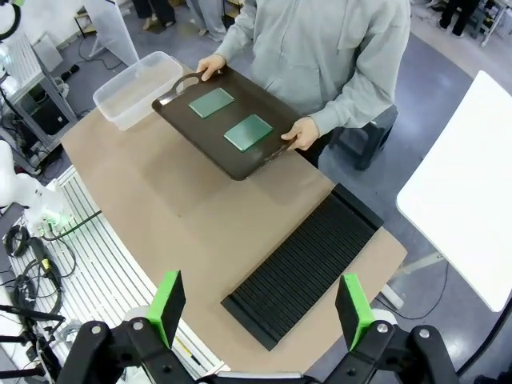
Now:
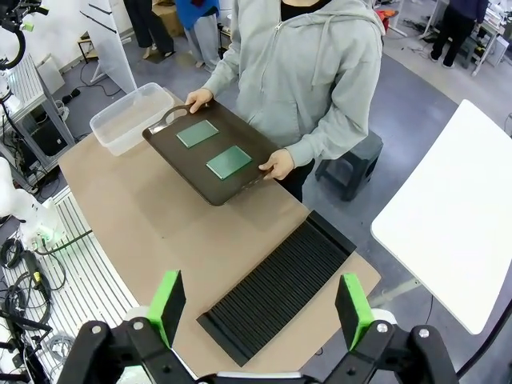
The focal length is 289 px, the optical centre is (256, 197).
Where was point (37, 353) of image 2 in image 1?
[50, 344]
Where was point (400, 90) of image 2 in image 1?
[410, 57]
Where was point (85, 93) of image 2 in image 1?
[84, 68]
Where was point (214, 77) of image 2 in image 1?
[226, 42]
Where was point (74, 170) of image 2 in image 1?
[79, 148]
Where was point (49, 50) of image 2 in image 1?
[44, 28]
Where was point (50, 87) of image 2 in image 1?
[48, 65]
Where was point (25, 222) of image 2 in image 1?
[29, 208]
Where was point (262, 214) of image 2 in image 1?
[283, 186]
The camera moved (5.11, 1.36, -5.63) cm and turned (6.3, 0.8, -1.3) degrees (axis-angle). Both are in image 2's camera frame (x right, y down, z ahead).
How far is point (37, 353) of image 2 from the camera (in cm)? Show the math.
Same point in image 1: (50, 344)
Lens distortion: too large to triangulate
Estimated depth ≈ 75.8 cm
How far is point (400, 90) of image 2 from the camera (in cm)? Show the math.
Same point in image 1: (410, 57)
Lens distortion: too large to triangulate
Estimated depth ≈ 263.3 cm
